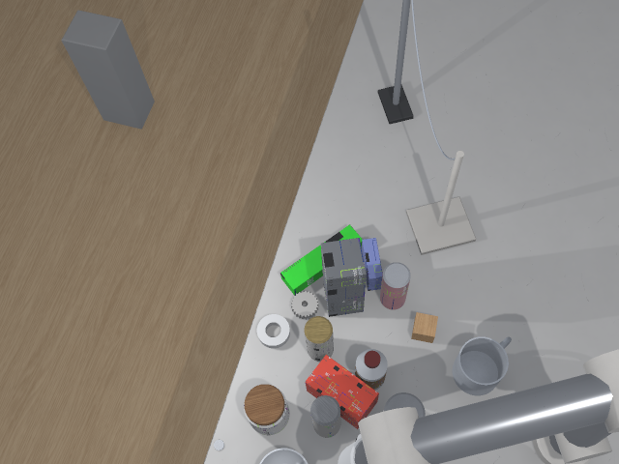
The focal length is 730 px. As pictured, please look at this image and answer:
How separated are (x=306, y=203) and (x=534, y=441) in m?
0.670

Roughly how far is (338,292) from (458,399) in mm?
318

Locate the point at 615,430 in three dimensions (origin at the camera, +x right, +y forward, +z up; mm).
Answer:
(389, 933, -253)

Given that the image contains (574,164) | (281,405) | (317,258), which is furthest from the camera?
(574,164)

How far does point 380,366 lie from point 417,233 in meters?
0.338

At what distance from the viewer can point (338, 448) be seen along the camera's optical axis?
4.572 feet

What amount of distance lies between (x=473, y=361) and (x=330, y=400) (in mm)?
327

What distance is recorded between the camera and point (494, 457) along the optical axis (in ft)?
4.508

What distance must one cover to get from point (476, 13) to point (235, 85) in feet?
4.033

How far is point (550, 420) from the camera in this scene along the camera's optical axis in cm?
92.8

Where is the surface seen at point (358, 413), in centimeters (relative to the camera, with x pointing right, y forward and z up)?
(8.9, 134.3, -33.1)

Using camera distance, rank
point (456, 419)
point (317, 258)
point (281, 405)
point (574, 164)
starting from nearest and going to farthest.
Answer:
point (456, 419) → point (281, 405) → point (317, 258) → point (574, 164)

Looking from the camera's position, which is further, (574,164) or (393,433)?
(574,164)

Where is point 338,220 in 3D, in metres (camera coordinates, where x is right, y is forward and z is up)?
(0.062, 1.596, 0.024)

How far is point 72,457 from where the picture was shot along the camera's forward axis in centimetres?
226.5

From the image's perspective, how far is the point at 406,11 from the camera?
1415 millimetres

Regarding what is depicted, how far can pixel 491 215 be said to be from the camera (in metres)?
1.586

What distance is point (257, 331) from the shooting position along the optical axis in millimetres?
1478

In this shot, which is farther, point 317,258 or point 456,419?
point 317,258

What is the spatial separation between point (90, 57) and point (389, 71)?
1135 millimetres

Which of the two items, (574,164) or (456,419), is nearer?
(456,419)

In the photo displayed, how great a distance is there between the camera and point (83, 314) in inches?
96.92

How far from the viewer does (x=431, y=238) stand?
155.2 centimetres
